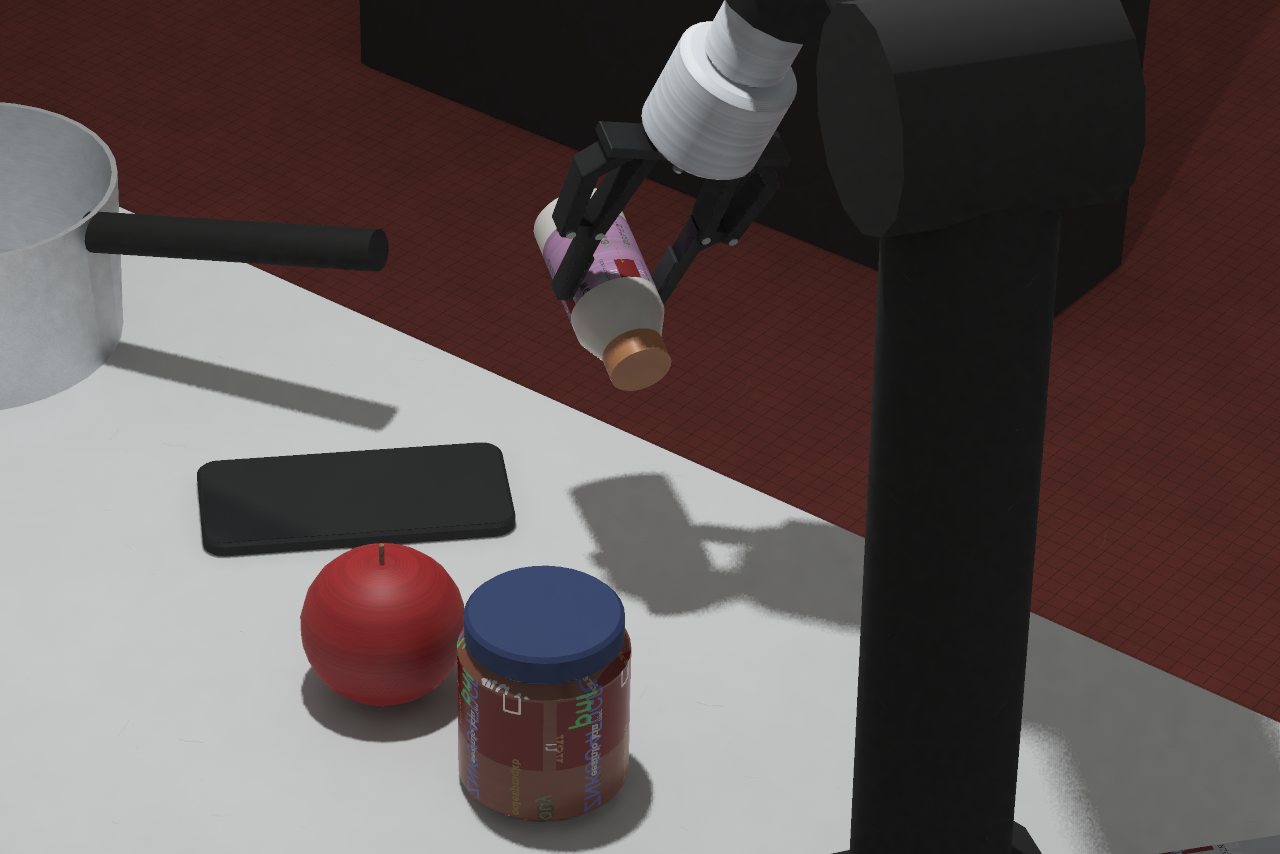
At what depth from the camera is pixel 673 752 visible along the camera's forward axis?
1708mm

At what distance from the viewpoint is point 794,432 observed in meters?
3.170

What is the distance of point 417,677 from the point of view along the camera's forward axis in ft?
5.578

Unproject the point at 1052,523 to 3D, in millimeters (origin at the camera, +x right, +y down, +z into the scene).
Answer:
(345, 81, 3065)

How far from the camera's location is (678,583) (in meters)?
1.818

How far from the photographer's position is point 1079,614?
2.961 m

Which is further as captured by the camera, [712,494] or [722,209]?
[712,494]

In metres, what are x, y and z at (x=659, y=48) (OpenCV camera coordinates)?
(0.018, -0.354, 3.433)

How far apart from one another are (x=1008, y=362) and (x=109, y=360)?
800mm

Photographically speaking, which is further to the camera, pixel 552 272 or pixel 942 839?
pixel 552 272

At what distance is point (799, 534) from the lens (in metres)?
1.854

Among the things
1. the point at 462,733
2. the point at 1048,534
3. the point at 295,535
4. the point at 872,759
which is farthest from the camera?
the point at 1048,534

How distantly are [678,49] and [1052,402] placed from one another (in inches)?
63.59

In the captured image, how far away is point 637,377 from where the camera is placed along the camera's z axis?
1729mm

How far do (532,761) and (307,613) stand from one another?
0.142 metres

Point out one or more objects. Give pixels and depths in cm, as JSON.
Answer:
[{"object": "jar", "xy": [543, 694], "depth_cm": 161.9}, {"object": "bottle", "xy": [613, 304], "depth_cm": 172.3}]

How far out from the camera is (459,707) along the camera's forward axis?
1.659m

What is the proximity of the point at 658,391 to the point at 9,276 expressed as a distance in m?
1.374
